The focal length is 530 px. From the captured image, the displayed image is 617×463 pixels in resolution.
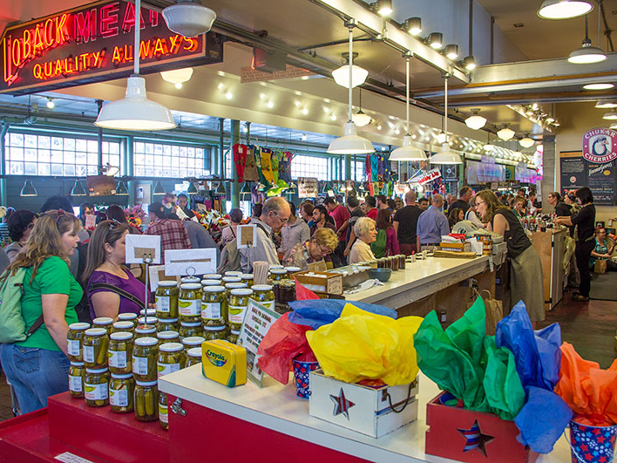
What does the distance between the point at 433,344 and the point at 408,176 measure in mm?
15563

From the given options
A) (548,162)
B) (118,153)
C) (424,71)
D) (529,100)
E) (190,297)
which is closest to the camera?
(190,297)

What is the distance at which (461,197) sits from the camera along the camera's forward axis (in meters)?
10.2

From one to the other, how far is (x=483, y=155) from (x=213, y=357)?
16856mm

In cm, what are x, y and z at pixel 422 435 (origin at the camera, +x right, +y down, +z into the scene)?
(31, 56, 145)

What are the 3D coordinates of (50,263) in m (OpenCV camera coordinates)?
(-1.43, 0.18, 2.93)

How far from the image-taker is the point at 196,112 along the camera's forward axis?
280 inches

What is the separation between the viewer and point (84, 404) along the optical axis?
2310mm

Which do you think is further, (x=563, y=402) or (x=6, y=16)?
(x=6, y=16)

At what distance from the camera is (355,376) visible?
1.46m

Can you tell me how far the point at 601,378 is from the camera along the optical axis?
1193mm

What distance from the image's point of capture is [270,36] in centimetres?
521

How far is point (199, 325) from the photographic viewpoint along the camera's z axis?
2.36m

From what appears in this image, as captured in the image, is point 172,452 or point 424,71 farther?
point 424,71

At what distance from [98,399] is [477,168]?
16.6m

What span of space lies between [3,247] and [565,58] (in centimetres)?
759

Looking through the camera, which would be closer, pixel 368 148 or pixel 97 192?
pixel 368 148

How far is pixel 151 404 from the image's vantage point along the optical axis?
2119mm

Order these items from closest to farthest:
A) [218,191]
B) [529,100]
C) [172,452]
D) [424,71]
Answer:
[172,452] → [424,71] → [529,100] → [218,191]

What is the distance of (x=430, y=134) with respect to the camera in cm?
1213

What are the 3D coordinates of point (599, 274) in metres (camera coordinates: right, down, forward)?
(6.84, 1.00, 12.48)

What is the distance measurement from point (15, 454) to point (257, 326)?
1273 mm

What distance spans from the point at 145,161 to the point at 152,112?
58.6ft
